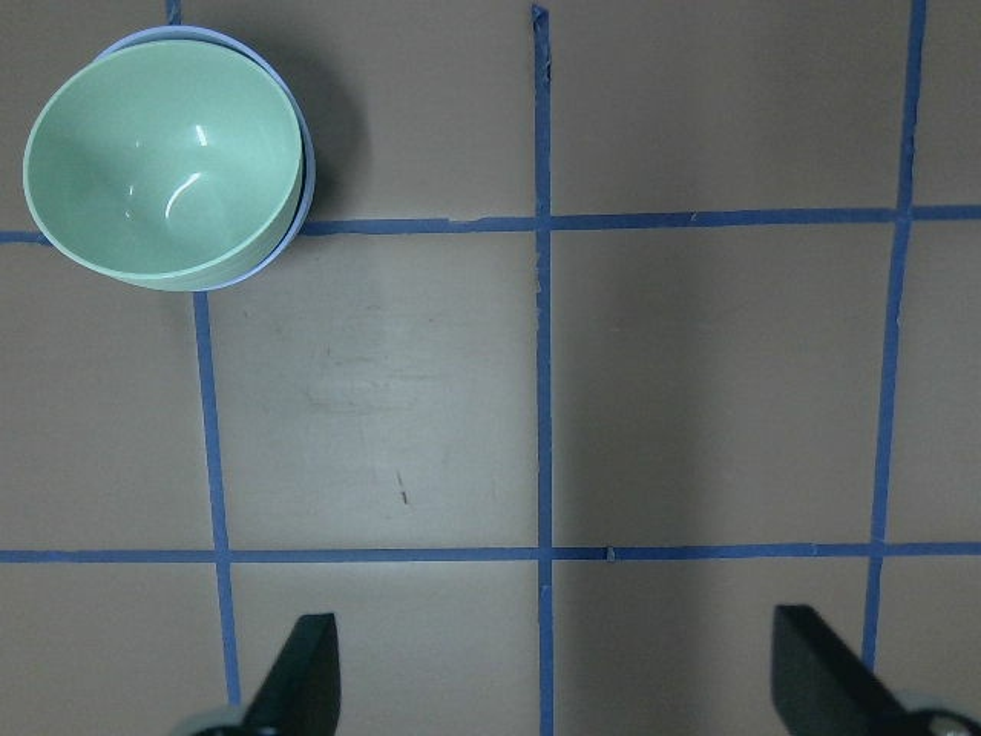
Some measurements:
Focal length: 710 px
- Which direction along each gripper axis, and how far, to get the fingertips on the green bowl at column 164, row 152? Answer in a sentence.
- In the tool frame, the green bowl is offset from the fingertips by 230 mm to the left, 164 mm up and 322 mm forward.
